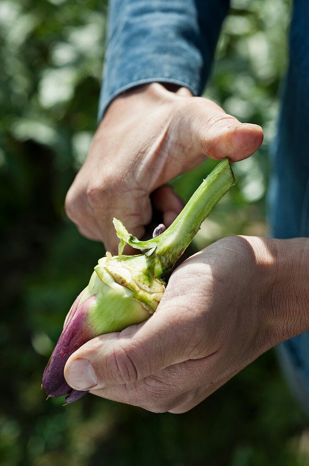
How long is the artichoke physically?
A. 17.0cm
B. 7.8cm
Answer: A
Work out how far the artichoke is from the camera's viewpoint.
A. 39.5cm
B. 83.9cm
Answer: A
